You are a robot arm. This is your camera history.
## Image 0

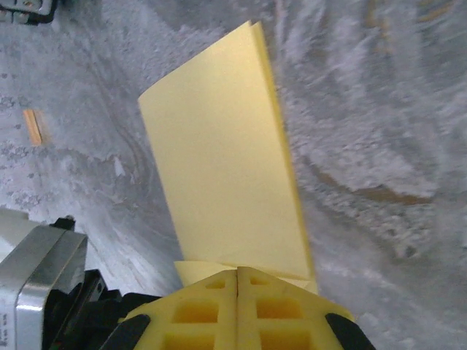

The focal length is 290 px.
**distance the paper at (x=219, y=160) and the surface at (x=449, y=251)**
approx. 0.094 m

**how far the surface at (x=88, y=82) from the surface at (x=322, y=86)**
approx. 0.236 m

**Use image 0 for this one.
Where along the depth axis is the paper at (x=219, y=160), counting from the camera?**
approx. 0.137 m

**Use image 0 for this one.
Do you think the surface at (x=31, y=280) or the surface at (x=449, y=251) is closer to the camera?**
the surface at (x=449, y=251)

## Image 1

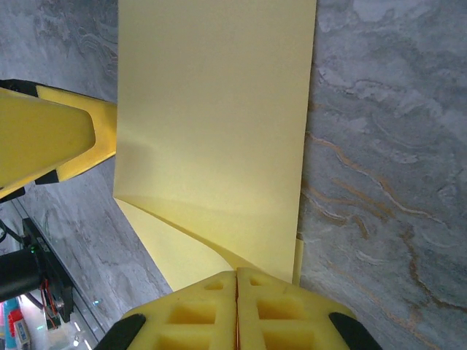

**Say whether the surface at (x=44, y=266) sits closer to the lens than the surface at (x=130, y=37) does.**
no

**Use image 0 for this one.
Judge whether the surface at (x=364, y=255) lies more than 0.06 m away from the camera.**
yes

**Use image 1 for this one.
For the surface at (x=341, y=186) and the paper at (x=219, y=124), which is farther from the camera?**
the paper at (x=219, y=124)

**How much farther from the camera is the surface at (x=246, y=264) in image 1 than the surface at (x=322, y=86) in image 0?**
0.040 m

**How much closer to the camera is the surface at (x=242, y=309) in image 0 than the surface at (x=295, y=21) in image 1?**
0.034 m

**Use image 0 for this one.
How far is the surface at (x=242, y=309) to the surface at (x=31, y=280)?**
approx. 0.092 m

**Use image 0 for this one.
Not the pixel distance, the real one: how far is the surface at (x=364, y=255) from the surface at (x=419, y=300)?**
approx. 0.019 m

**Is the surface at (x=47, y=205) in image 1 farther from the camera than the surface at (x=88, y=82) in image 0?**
yes

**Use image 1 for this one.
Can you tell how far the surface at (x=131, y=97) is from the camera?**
approx. 0.162 m

